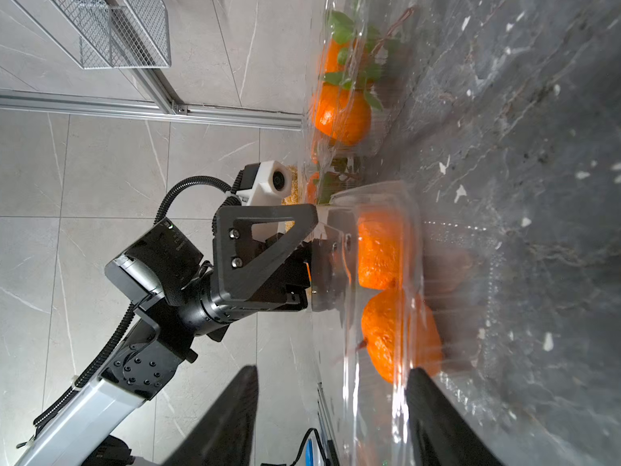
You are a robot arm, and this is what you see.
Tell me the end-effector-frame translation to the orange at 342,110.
0.4 cm to the right, then 6.9 cm up, then 16.2 cm forward
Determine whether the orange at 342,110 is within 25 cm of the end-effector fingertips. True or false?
true
